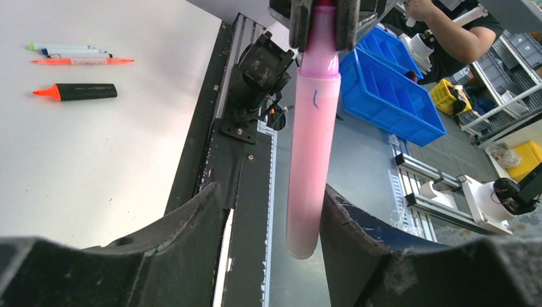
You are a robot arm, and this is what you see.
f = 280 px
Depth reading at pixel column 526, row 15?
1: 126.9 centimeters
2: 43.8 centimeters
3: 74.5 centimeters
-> 3: 74.5 centimeters
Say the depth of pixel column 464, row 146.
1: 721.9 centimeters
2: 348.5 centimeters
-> 2: 348.5 centimeters
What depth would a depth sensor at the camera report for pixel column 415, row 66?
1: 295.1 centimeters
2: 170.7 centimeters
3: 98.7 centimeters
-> 3: 98.7 centimeters
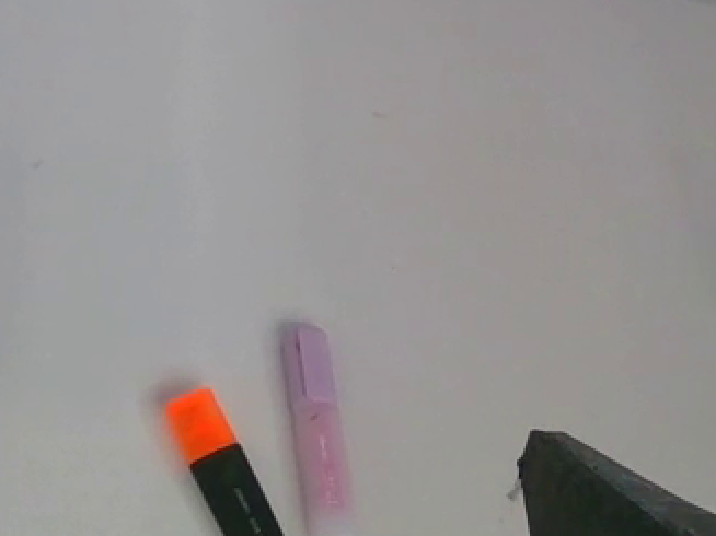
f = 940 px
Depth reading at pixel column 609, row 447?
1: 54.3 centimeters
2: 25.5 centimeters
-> 1: 54.3 centimeters
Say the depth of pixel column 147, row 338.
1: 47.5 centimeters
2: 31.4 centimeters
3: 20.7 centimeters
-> 1: 47.5 centimeters
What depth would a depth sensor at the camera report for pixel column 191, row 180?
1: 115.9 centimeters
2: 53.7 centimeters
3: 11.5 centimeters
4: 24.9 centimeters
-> 2: 53.7 centimeters
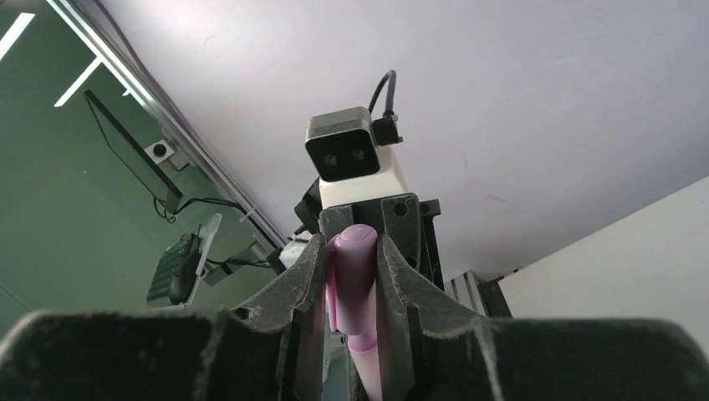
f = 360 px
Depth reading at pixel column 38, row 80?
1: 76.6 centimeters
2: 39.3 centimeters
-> 1: 76.6 centimeters
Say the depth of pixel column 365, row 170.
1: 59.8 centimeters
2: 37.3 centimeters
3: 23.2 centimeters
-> 3: 23.2 centimeters
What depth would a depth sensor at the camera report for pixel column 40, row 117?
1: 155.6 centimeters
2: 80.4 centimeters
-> 2: 80.4 centimeters
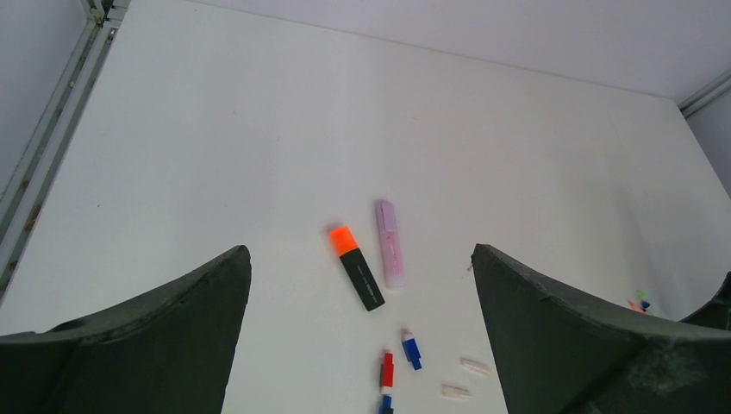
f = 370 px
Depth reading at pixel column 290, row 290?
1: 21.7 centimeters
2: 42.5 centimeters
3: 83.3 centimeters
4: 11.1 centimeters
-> 2: 42.5 centimeters
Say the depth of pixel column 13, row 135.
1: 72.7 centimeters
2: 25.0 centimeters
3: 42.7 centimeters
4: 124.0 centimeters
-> 3: 42.7 centimeters
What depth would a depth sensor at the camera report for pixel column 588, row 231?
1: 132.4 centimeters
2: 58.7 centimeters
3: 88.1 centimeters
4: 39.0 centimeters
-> 2: 58.7 centimeters
